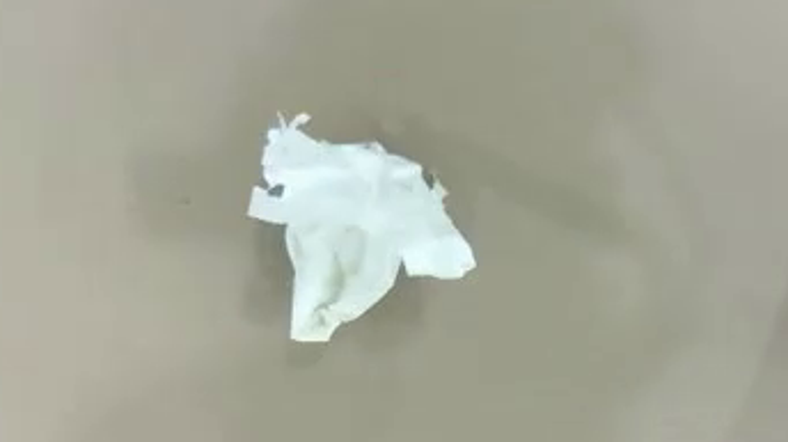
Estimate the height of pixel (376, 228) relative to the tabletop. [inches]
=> 1.1 inches
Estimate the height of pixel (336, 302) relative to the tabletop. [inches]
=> 0.8 inches
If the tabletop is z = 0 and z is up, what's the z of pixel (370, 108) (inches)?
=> 0.0 inches
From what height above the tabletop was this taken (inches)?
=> 10.3 inches
